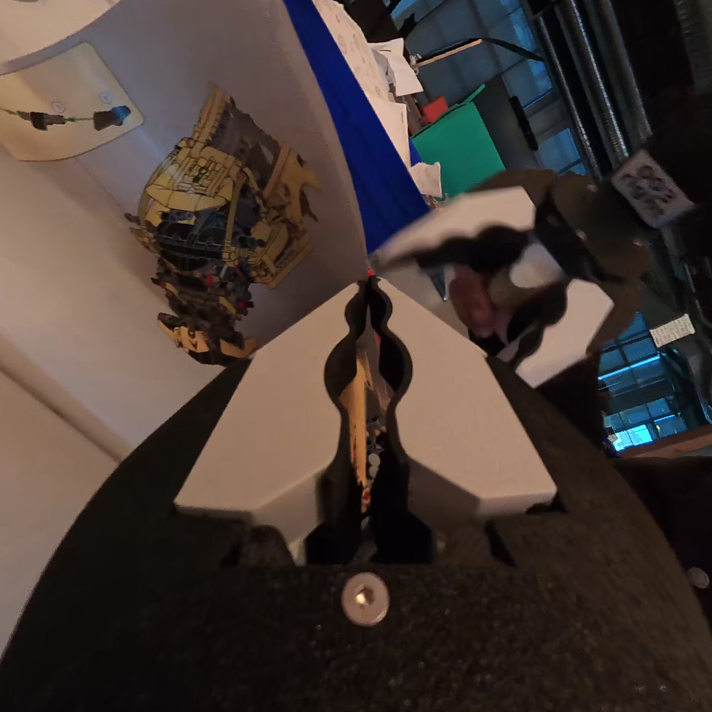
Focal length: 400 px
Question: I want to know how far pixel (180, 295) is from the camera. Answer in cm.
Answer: Looks like 18.4 cm.

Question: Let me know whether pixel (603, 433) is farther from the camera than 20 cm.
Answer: yes

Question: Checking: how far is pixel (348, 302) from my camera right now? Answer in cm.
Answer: I'd say 11.6 cm.

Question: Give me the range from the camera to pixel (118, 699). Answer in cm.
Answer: 4.7 cm from the camera.

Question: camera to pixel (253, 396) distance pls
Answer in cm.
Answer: It's roughly 8.7 cm from the lens.

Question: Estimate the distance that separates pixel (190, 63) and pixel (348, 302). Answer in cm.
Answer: Approximately 10.5 cm.

